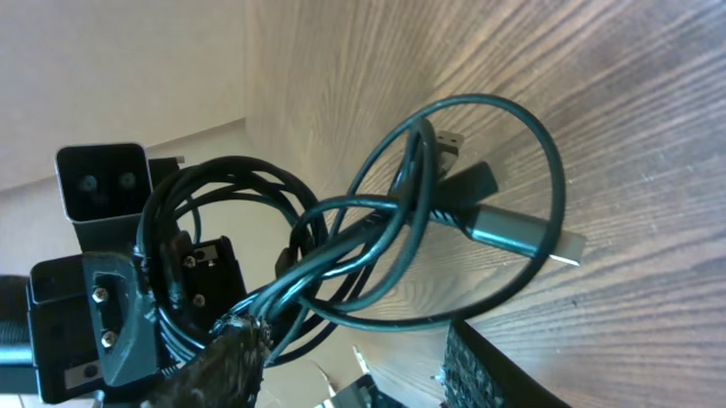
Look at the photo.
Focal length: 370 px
point (657, 121) depth value = 18.1cm
front-most of point (467, 388), point (183, 253) = point (467, 388)
point (395, 64) depth (from camera) = 34.1cm
